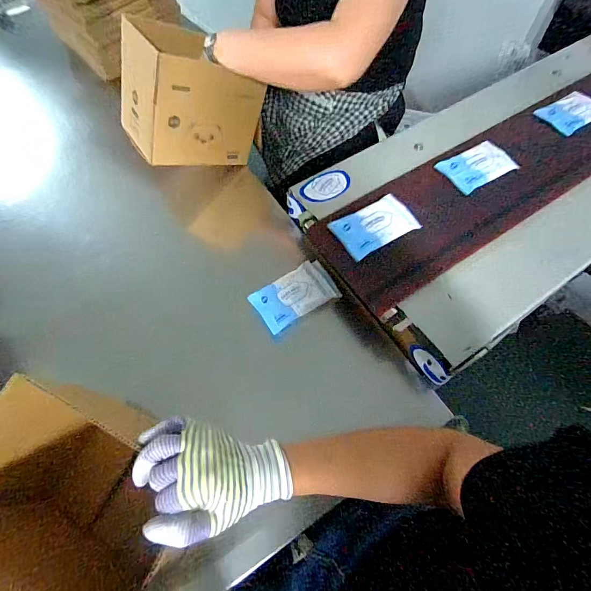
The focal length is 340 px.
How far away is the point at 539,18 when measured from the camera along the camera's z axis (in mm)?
1288

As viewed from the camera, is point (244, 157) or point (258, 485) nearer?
point (258, 485)

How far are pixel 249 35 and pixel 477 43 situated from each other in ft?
4.511

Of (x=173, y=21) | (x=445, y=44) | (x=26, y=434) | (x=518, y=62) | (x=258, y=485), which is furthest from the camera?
(x=445, y=44)

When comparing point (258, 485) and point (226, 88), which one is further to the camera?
point (226, 88)

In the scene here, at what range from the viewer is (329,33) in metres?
0.570

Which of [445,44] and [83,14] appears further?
[445,44]

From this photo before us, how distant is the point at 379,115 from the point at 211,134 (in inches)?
19.31

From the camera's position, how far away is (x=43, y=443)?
1.407 ft

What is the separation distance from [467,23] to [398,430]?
1789mm

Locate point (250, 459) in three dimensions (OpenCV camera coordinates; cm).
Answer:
(-4.5, 16.5, 34.5)

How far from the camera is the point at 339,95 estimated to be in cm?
91.2

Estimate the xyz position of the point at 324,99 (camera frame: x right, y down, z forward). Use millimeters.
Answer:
(79, -530, 921)

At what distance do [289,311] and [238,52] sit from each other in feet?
1.542

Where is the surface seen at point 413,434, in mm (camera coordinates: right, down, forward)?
(139, 164, 401)

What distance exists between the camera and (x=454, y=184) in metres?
0.664

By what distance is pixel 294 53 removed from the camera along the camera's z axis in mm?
589

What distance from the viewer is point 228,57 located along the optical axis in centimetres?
61.3

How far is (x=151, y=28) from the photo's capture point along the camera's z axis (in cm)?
106.9

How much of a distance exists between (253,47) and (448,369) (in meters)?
0.627

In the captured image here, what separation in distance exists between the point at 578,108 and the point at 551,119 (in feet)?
0.243

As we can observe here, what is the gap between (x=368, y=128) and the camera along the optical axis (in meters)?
0.937

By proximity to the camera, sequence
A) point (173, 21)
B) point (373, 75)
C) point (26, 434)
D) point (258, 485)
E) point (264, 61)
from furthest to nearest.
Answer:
point (173, 21) > point (373, 75) > point (264, 61) > point (26, 434) > point (258, 485)
